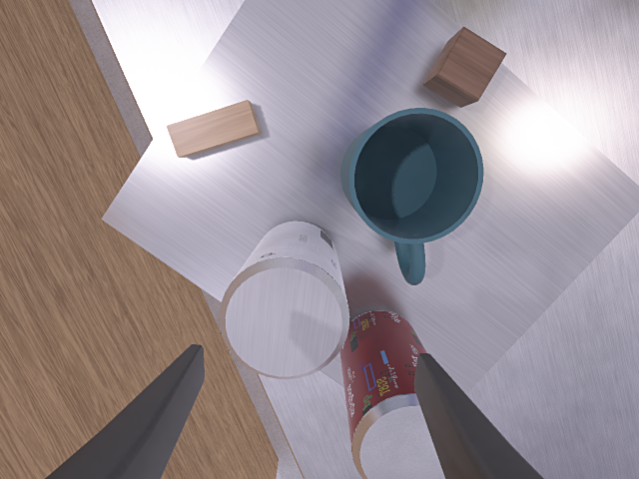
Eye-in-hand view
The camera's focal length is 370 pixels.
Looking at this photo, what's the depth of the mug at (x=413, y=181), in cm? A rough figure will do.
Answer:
29
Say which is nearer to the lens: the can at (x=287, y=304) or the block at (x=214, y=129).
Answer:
can
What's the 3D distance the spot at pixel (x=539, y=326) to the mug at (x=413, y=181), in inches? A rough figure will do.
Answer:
7
